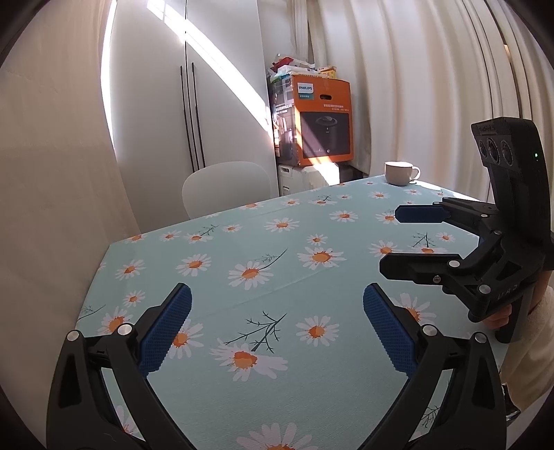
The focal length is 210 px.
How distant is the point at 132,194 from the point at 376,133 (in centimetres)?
148.5

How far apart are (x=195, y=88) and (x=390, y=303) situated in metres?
1.297

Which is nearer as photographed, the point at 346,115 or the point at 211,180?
the point at 211,180

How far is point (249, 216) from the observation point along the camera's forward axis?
1.580 feet

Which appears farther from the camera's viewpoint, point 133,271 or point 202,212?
point 202,212

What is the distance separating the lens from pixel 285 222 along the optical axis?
43.5 centimetres

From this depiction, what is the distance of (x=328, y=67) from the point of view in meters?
1.039

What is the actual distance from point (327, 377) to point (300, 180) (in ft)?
3.754

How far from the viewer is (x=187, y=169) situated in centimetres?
112.4

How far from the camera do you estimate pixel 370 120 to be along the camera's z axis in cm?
110.3

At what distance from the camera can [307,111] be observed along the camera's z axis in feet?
3.426

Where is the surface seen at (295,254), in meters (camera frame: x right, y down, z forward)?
(0.029, 0.044, 0.325)

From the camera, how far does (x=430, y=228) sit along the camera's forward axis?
34.3 cm

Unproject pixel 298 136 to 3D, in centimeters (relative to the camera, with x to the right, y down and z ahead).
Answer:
(11.9, -48.4, 108.2)

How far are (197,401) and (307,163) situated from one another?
1.177 metres

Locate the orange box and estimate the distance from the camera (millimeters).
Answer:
(324,121), 1110 millimeters

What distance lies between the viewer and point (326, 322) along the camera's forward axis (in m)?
0.199

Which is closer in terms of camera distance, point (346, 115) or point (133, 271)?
point (133, 271)
